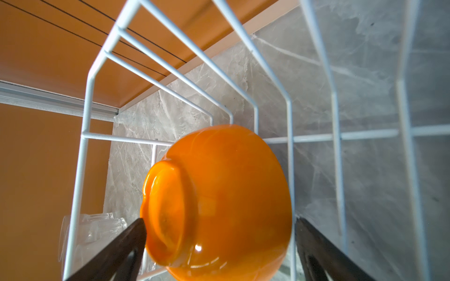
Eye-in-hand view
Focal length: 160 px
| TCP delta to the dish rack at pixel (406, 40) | Right 0.11 metres; up 0.09 metres; forward 0.04 metres. |
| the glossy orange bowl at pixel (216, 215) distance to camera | 0.08 metres. |
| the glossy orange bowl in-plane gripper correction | Left 0.00 metres; up 0.02 metres. |
